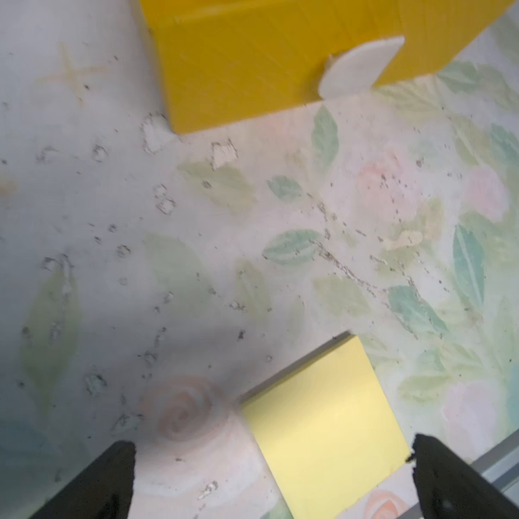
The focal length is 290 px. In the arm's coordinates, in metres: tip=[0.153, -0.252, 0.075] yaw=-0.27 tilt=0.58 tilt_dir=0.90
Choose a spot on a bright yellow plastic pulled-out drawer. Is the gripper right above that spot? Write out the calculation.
Bright yellow plastic pulled-out drawer: pixel (241, 55)
Spot straight below the gripper: (244, 384)
Error right in the image ≈ -0.009 m
Error up in the image ≈ 0.135 m
Image right, in the arm's axes = (cos(yaw), sin(yaw)) = (cos(-0.27), sin(-0.27)) = (0.964, -0.267)
Image up, in the arm's axes = (-sin(yaw), cos(yaw)) = (0.267, 0.964)
Move = error right · image right + error up · image up = -0.009 · (0.964, -0.267) + 0.135 · (0.267, 0.964) = (0.027, 0.133) m
Goal = tip + move = (0.153, -0.252) + (0.027, 0.133) = (0.180, -0.119) m
Distance to move = √(0.027² + 0.133²) = 0.136 m
Lined up (within 0.02 m)? 0.136 ≥ 0.02, so no
